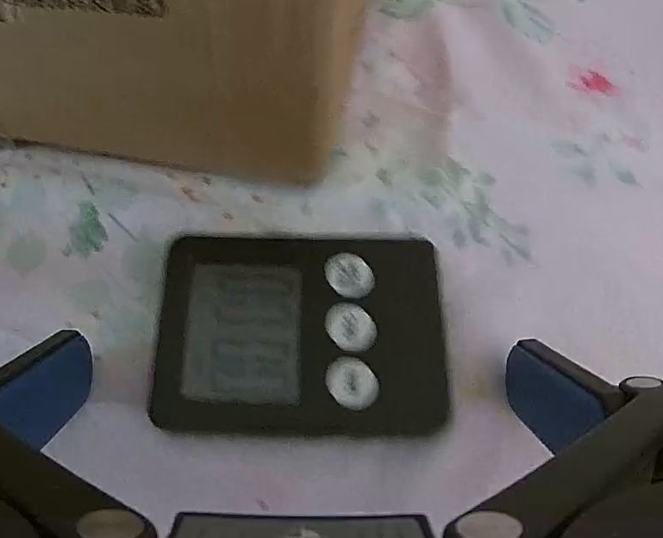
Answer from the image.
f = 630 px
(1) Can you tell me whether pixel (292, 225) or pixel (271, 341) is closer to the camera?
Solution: Pixel (271, 341)
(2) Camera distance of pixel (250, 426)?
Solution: Approx. 14.0 cm
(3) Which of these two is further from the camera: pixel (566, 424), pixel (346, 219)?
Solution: Pixel (346, 219)
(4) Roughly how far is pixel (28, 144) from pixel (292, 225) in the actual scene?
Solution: Approx. 8.8 cm
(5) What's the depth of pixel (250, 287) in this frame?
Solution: Approx. 15.6 cm
